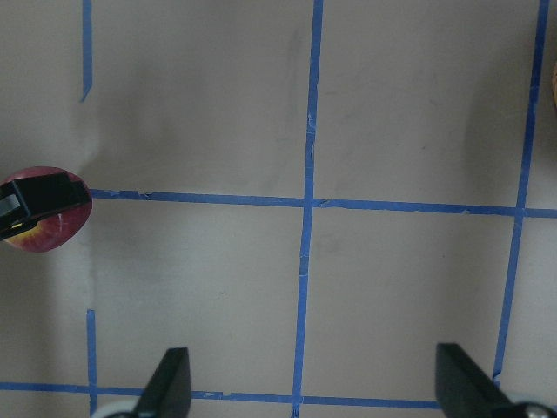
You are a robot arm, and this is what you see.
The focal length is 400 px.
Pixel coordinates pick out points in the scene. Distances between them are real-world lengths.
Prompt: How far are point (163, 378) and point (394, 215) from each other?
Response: Roughly 37.0 centimeters in a straight line.

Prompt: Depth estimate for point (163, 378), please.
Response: The camera is 12.3 centimeters from point (163, 378).

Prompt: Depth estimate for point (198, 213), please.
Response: 45.3 centimeters from the camera.

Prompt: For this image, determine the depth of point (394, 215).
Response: Depth: 45.2 centimeters.

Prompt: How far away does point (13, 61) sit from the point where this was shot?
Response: I'd estimate 43.1 centimeters.

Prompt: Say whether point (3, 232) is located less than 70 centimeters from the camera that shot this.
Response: Yes

